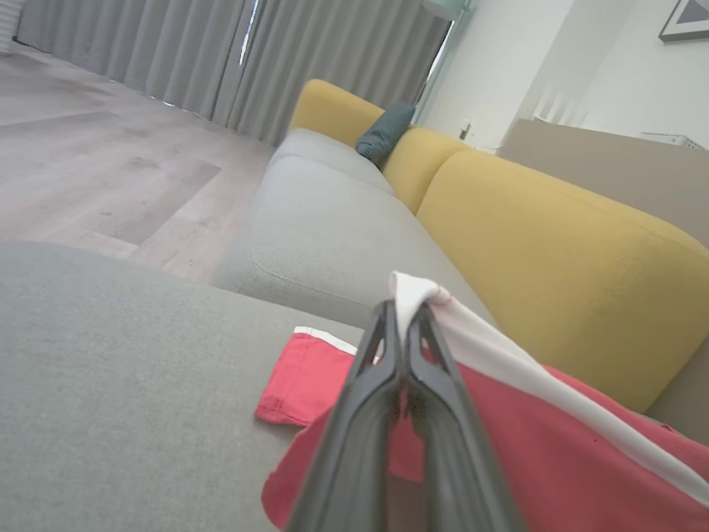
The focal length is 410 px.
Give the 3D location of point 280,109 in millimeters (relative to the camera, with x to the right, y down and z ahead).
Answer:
(-633, -1353, 3629)

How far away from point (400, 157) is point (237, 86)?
78.61 inches

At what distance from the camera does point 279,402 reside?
318mm

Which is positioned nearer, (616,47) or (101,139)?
(616,47)

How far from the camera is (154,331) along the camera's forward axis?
36.3cm

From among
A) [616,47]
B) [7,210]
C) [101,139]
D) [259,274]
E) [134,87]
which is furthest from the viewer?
[134,87]

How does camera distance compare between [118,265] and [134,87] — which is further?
[134,87]

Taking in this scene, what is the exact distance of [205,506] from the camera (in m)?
0.24

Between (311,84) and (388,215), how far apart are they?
1.95 m

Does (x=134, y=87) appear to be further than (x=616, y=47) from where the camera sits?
Yes

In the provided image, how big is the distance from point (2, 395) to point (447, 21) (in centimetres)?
399.5

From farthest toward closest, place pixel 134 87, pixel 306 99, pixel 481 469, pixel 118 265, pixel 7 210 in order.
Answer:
pixel 134 87
pixel 306 99
pixel 7 210
pixel 118 265
pixel 481 469

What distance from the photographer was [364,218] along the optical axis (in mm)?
1058

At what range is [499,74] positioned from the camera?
2197 millimetres

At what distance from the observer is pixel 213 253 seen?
1387 mm

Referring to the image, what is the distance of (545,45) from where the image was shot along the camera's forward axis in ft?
5.89

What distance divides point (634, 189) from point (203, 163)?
205.2 centimetres

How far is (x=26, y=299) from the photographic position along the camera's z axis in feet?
1.15

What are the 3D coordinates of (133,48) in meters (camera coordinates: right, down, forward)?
(-1.738, -1.721, 3.384)

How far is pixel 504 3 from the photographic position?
2.48 metres

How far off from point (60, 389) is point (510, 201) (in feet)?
3.34

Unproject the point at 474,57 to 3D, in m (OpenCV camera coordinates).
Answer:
(0.807, -1.410, 2.683)

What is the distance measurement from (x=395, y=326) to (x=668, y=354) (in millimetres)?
875
